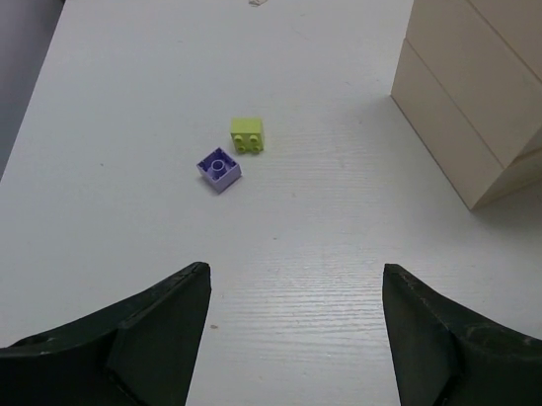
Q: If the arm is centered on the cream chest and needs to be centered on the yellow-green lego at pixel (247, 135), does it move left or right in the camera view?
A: left
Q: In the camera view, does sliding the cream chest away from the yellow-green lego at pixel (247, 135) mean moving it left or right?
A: right
